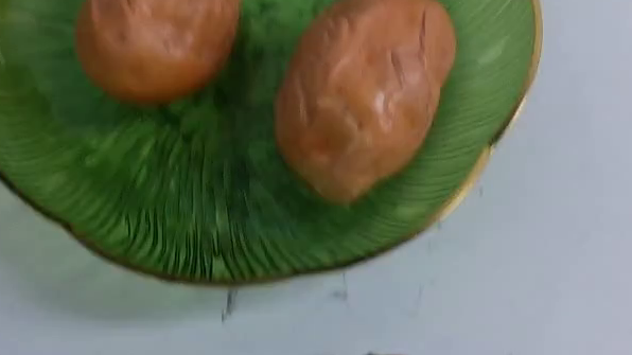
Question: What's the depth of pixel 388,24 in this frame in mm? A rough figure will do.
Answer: 383

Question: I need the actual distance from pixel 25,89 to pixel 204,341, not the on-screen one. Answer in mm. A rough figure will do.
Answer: 137

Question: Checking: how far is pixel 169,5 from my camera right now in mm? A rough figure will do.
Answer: 391

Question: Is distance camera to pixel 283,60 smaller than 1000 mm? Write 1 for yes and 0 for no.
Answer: 1

